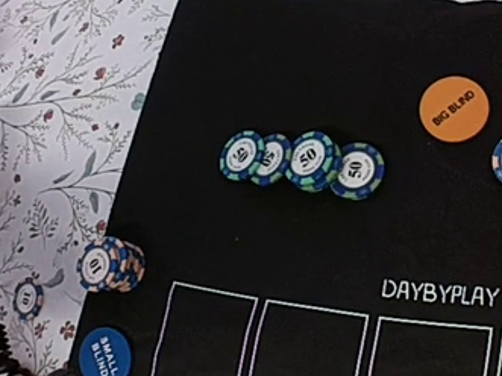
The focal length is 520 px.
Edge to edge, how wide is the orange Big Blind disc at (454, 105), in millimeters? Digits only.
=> 48
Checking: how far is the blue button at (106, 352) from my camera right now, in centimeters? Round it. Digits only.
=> 35
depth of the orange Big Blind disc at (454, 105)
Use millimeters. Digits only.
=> 344
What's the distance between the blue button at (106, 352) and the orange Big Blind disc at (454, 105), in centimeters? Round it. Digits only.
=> 31
